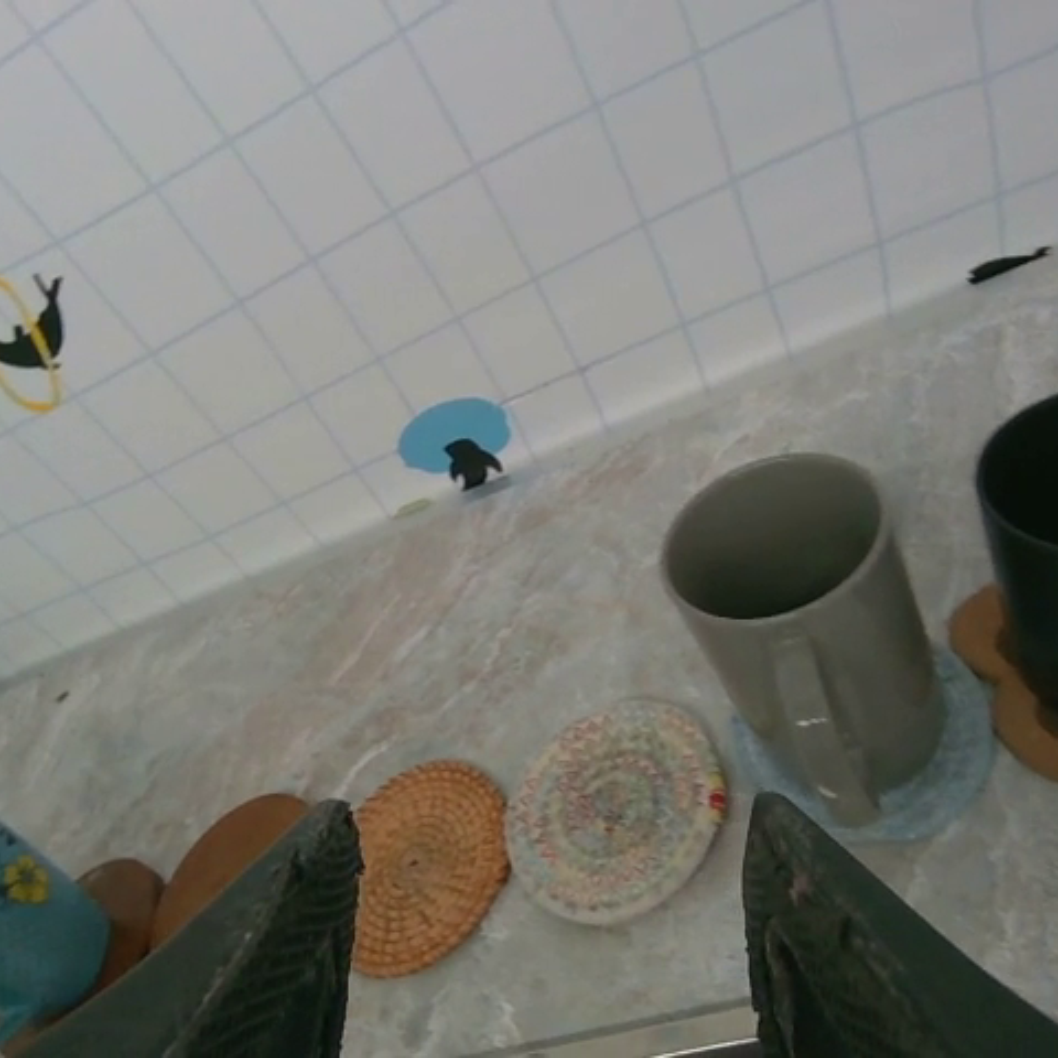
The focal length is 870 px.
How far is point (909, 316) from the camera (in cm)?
56.0
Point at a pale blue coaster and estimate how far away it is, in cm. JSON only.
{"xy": [940, 761], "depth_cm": 33.0}
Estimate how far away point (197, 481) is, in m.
0.69
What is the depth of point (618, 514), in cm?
54.1
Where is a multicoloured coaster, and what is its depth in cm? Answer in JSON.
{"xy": [618, 810], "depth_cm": 38.2}
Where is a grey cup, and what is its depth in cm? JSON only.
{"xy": [801, 613], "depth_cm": 26.6}
